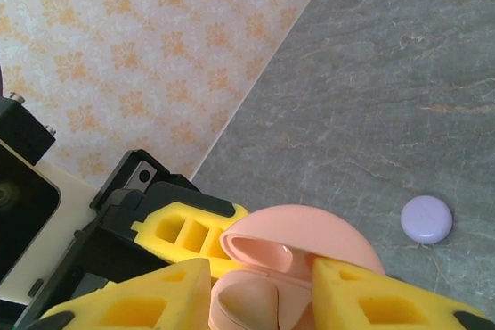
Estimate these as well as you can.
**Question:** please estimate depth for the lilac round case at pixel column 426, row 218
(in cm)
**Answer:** 34.8 cm.

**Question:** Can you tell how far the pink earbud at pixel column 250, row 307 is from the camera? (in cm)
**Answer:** Close to 9.5 cm.

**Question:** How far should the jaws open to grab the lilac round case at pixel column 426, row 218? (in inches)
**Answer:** I'd estimate 1.9 in.

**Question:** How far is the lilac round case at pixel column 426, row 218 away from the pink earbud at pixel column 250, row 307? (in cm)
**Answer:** It's about 30.6 cm.

